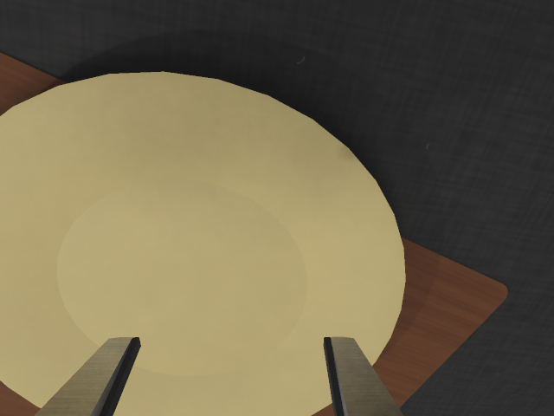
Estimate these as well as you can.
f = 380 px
I'd like the distance from the camera to the surface at (316, 178). Use centimeters. Return JSON.

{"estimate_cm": 18}

Which one is more in the foreground, the surface at (174, 7) or the plate located at (188, 245)? Return JSON.

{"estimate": "surface at (174, 7)"}

Check whether the distance from the camera to the surface at (529, 97) exceeds 12 cm. Return JSON.

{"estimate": true}

Which has more distance from the camera: the surface at (507, 39) or the surface at (499, 273)? Return JSON.

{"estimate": "surface at (499, 273)"}

How far is the surface at (344, 111) from me, looking through this camera in centimeters? Return JSON.

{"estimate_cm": 18}

Need depth of the surface at (6, 198) from the camera. Use centimeters. Return JSON.

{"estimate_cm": 17}

Let me check the distance from the surface at (174, 7) to the plate located at (188, 245). Use centimeters. Return JSON.

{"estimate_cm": 11}

